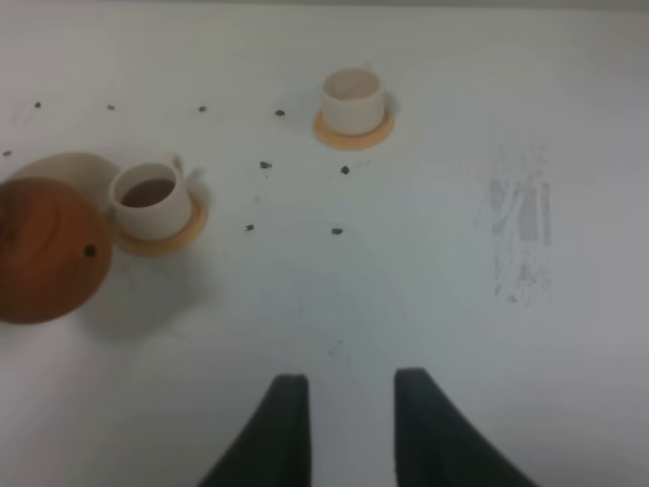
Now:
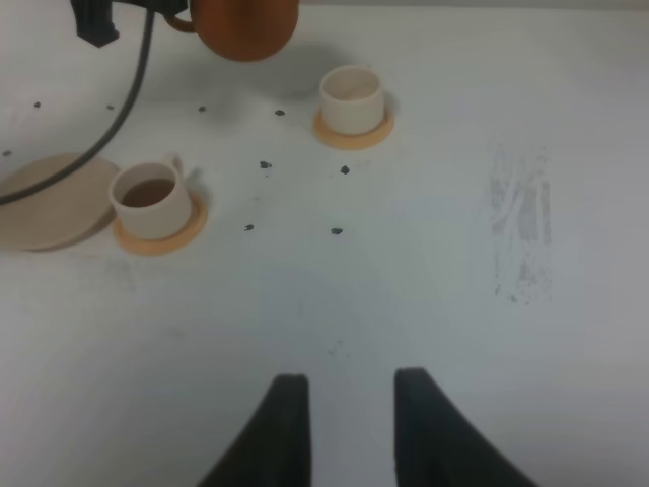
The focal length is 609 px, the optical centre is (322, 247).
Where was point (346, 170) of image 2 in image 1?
[346, 171]
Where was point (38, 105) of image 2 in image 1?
[38, 105]
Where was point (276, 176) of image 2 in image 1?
[276, 176]
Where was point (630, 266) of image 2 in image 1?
[629, 267]
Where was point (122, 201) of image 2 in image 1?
[122, 201]
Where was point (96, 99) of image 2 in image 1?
[96, 99]
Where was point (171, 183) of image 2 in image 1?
[172, 183]
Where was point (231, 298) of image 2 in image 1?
[232, 299]
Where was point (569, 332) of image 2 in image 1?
[569, 332]
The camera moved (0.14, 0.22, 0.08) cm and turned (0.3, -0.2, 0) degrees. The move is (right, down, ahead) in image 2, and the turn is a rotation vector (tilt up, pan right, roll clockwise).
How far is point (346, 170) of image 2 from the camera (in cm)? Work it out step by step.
In image 1: (346, 171)
Lens distortion: small
With the camera's turn undone = (346, 171) rotated by (-0.3, 0.2, 0) degrees = (348, 174)
Shift in y = 174 - 170 = 4 px, too small to triangulate
Estimated depth ~ 45.9 cm
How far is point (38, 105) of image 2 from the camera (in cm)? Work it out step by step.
In image 1: (38, 105)
Lens distortion: small
With the camera's turn undone = (38, 105) rotated by (-0.3, 0.2, 0) degrees = (41, 109)
Shift in y = 109 - 105 = 4 px, too small to triangulate
Estimated depth ~ 54.6 cm
